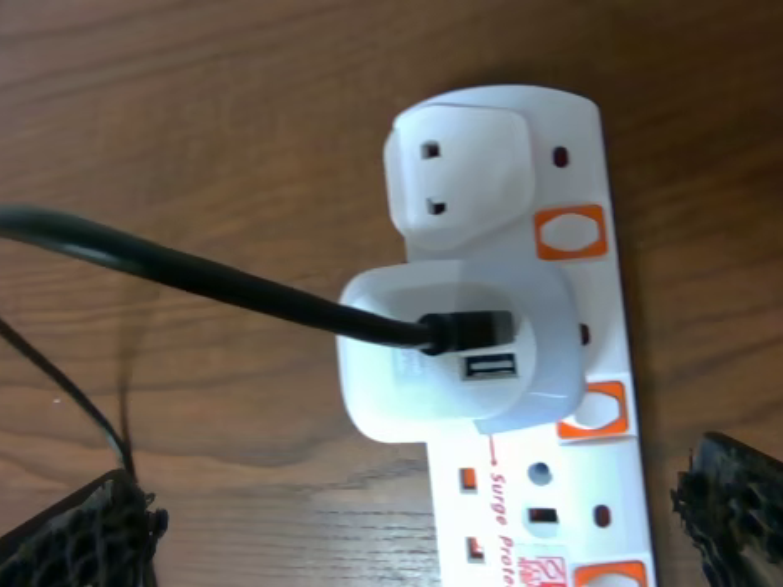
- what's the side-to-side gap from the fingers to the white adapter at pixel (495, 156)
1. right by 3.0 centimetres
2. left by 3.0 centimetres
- 1.
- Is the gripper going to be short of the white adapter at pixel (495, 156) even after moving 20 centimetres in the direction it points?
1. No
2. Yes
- 1.
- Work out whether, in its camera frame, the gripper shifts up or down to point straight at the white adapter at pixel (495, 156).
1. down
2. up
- 2.
